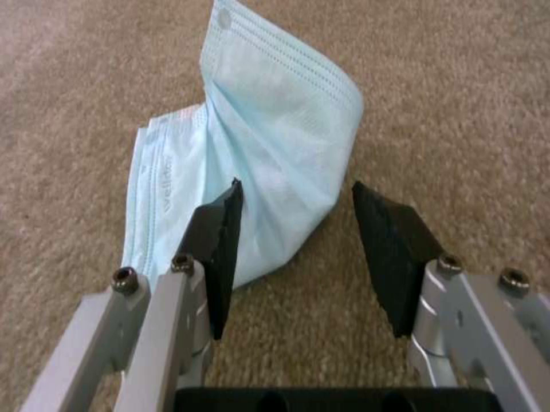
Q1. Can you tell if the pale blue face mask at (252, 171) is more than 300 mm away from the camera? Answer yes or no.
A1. no

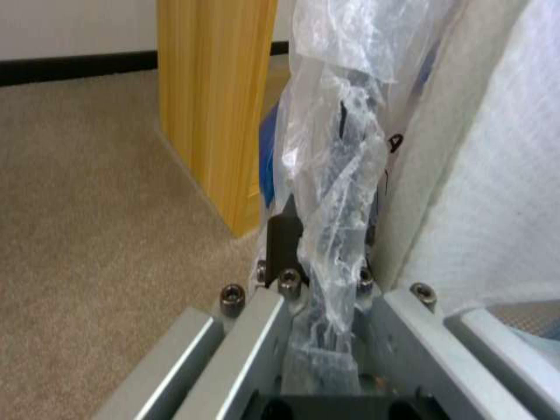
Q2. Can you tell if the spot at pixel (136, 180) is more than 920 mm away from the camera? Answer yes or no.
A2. no

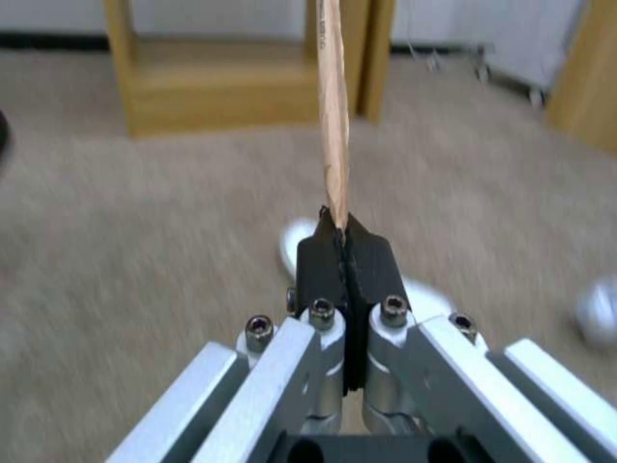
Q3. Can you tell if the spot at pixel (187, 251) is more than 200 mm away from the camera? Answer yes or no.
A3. yes

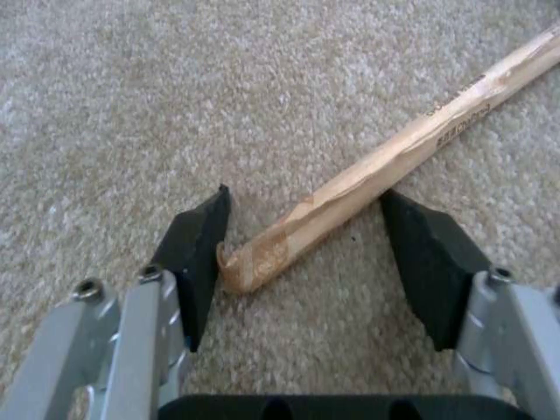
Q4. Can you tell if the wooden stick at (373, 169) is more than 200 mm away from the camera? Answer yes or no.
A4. no

